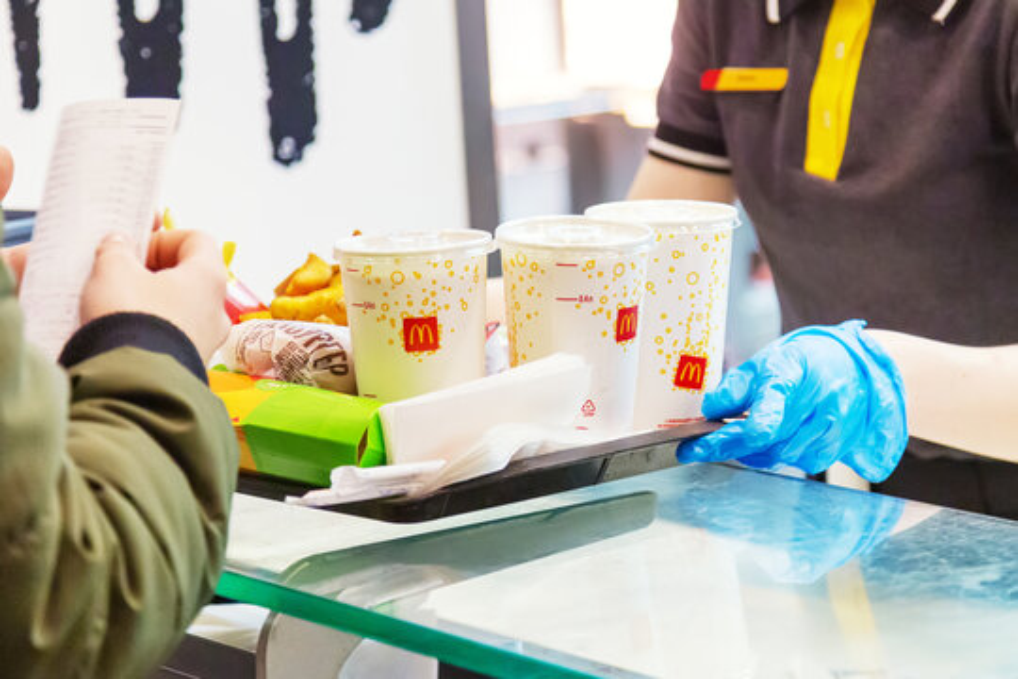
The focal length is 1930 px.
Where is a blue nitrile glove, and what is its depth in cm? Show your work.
Location: (811, 406)
Endpoints: (679, 447), (903, 391)
Apparent size = sqrt((903 - 679)^2 + (447 - 391)^2) = 231 px
Real size ≈ 15.1 cm
Distance = focal length * real size / apparent size = 1930 * 15.1 / 231 = 126.2 cm
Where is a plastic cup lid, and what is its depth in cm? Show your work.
Location: (417, 244)
Endpoints: (334, 248), (491, 240)
Apparent size = sqrt((491 - 334)^2 + (248 - 240)^2) = 157 px
Real size ≈ 9.7 cm
Distance = focal length * real size / apparent size = 1930 * 9.7 / 157 = 119.2 cm
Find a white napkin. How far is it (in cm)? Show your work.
Location: (468, 430)
Endpoints: (287, 498), (589, 381)
Apparent size = sqrt((589 - 287)^2 + (498 - 381)^2) = 324 px
Real size ≈ 18.9 cm
Distance = focal length * real size / apparent size = 1930 * 18.9 / 324 = 112.6 cm
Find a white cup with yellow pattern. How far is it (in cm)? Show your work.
Location: (679, 304)
Endpoints: (673, 425), (683, 200)
Apparent size = sqrt((683 - 673)^2 + (425 - 200)^2) = 225 px
Real size ≈ 14.4 cm
Distance = focal length * real size / apparent size = 1930 * 14.4 / 225 = 123.5 cm
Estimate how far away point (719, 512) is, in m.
1.192
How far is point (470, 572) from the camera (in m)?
1.085
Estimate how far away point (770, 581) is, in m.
1.071
